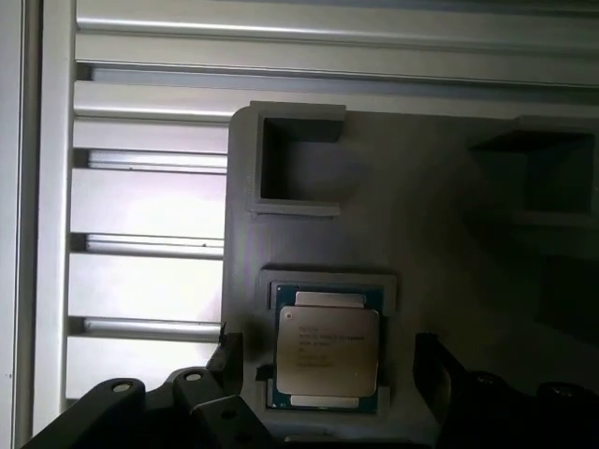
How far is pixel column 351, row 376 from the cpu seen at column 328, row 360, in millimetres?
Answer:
12 mm
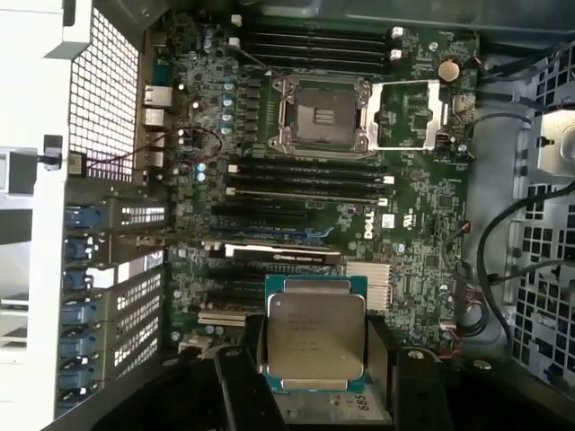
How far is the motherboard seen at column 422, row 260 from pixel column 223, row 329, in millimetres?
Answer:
205 mm
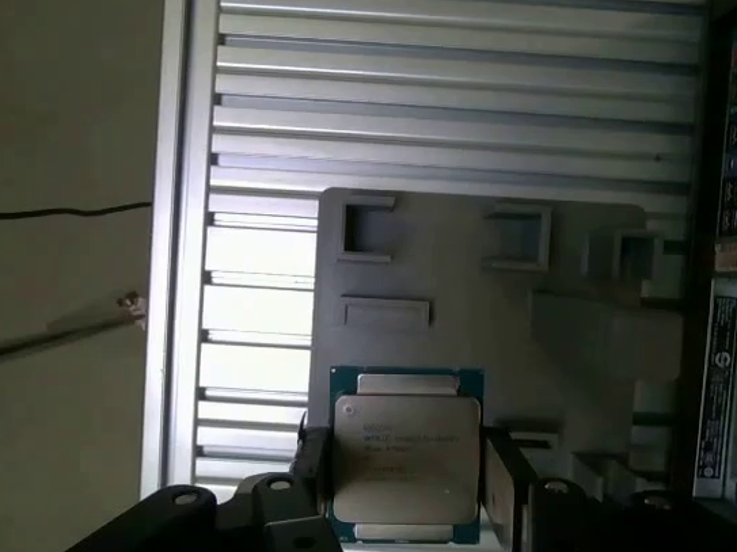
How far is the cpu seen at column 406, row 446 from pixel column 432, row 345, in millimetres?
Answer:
202 mm
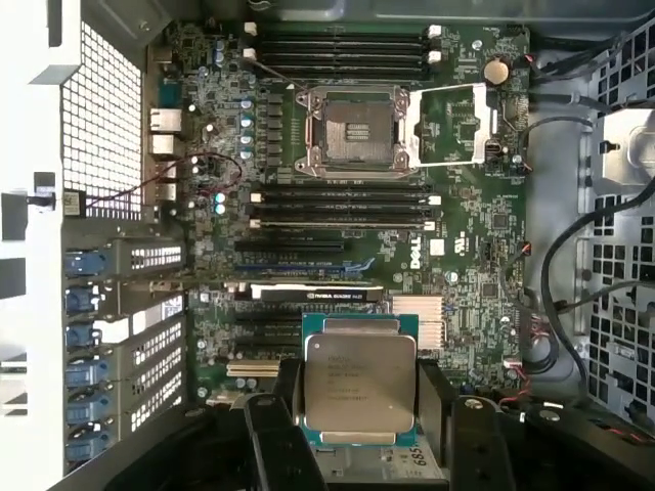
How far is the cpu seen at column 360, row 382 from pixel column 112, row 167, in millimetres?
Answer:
212 mm
